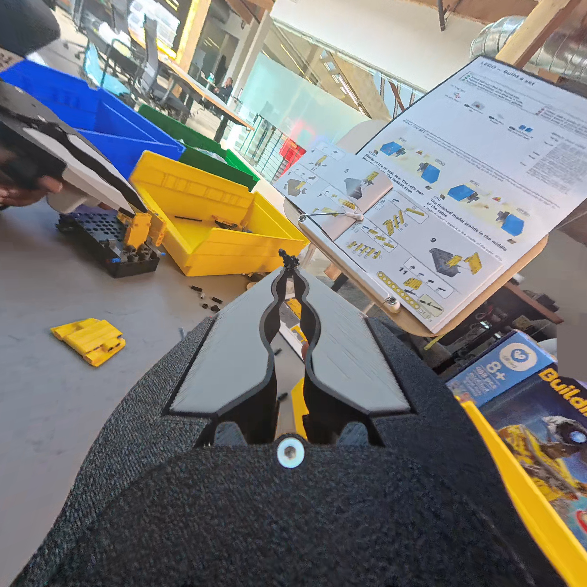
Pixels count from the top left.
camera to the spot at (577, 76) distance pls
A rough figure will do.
203 cm
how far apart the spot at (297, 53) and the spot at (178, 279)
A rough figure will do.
637 cm
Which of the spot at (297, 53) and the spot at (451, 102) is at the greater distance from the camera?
the spot at (297, 53)
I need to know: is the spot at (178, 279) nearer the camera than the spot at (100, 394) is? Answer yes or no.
no
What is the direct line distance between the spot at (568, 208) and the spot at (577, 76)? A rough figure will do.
311 cm
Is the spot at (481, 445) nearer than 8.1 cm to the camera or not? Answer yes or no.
yes
